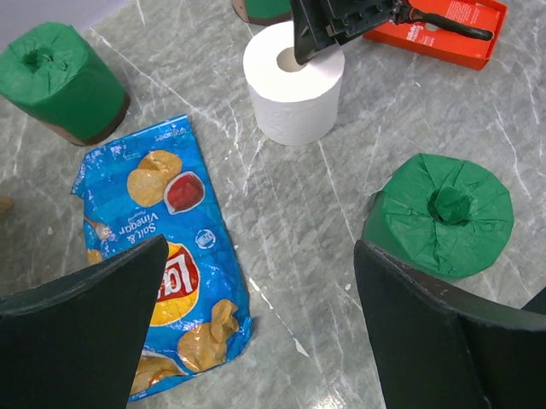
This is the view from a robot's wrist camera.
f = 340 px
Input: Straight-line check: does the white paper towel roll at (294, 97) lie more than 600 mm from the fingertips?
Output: No.
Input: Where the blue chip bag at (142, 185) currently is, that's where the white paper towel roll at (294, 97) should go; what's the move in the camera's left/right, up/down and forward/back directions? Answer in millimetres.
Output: 190 mm left / 88 mm down / 77 mm forward.
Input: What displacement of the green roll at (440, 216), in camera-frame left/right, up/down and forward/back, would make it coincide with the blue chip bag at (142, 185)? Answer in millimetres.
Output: 328 mm left / 37 mm up / 111 mm forward.
